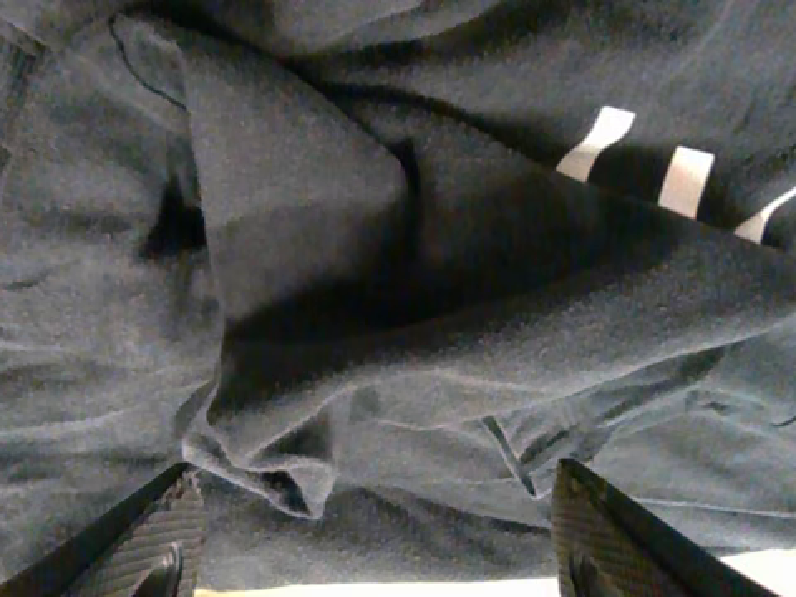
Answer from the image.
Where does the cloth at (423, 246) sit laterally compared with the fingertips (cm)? right by 1.1 centimetres
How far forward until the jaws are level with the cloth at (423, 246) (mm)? approximately 52 millimetres
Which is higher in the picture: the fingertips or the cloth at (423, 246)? the cloth at (423, 246)
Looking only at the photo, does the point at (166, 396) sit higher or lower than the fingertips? higher
